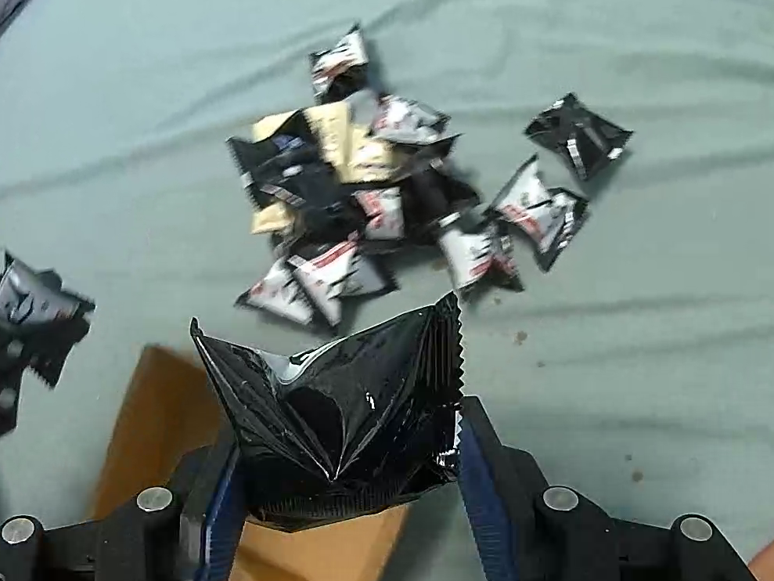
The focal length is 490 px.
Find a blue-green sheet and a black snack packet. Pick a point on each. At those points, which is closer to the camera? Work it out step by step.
Blue-green sheet: at (631, 12), depth ≈ 30.9 cm
Black snack packet: at (341, 420), depth ≈ 9.8 cm
Compare the depths: 9.8 < 30.9
Answer: black snack packet
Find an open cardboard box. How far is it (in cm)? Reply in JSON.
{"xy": [169, 420], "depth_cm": 28.5}
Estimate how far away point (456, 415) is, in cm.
10.2
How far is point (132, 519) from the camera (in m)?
0.069
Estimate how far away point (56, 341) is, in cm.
19.0
